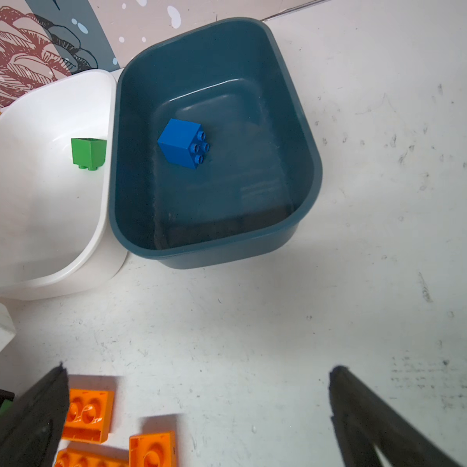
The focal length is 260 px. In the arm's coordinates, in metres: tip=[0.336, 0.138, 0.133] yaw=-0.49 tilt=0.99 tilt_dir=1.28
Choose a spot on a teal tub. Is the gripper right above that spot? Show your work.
Teal tub: pixel (304, 133)
Spot straight below the gripper: (243, 379)
Gap right in the picture ≈ 0.067 m
Gap up in the picture ≈ 0.148 m
Picture right, in the arm's axes = (cos(yaw), sin(yaw)) = (cos(-0.49), sin(-0.49)) = (0.882, -0.471)
Picture up, in the arm's axes = (-sin(yaw), cos(yaw)) = (0.471, 0.882)
Move = gap right · picture right + gap up · picture up = 0.067 · (0.882, -0.471) + 0.148 · (0.471, 0.882) = (0.129, 0.099) m
Goal = tip + move = (0.336, 0.138) + (0.129, 0.099) = (0.465, 0.237) m
Distance to move = √(0.129² + 0.099²) = 0.163 m
Lined up (within 0.02 m)? 0.163 ≥ 0.02, so no
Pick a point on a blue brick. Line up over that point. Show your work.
Blue brick: pixel (182, 142)
Spot straight below the gripper: (243, 379)
Gap right in the picture ≈ -0.039 m
Gap up in the picture ≈ 0.198 m
Picture right, in the arm's axes = (cos(yaw), sin(yaw)) = (cos(-0.49), sin(-0.49)) = (0.882, -0.471)
Picture up, in the arm's axes = (-sin(yaw), cos(yaw)) = (0.471, 0.882)
Move = gap right · picture right + gap up · picture up = -0.039 · (0.882, -0.471) + 0.198 · (0.471, 0.882) = (0.059, 0.193) m
Goal = tip + move = (0.336, 0.138) + (0.059, 0.193) = (0.395, 0.331) m
Distance to move = √(0.059² + 0.193²) = 0.202 m
Lined up to begin with (within 0.02 m)? 0.202 ≥ 0.02, so no
